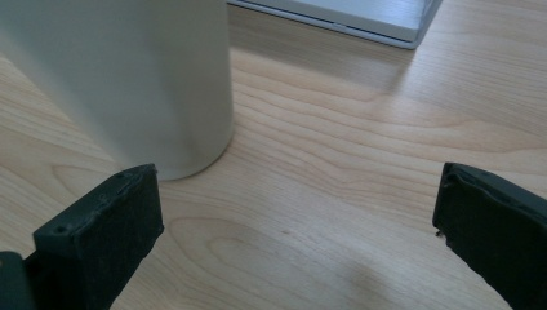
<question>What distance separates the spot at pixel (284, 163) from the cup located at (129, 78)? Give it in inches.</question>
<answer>3.4</answer>
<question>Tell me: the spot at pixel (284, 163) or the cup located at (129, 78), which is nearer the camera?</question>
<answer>cup located at (129, 78)</answer>
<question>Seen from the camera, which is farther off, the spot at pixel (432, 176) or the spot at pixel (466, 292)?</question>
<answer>spot at pixel (432, 176)</answer>
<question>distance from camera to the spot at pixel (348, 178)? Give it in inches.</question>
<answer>5.8</answer>
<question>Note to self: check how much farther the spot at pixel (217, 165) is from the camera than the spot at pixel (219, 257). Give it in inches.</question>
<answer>1.1</answer>
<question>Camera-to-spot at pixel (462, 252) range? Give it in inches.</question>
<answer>3.0</answer>
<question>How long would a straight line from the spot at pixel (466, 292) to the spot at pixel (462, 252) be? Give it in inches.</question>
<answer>2.4</answer>
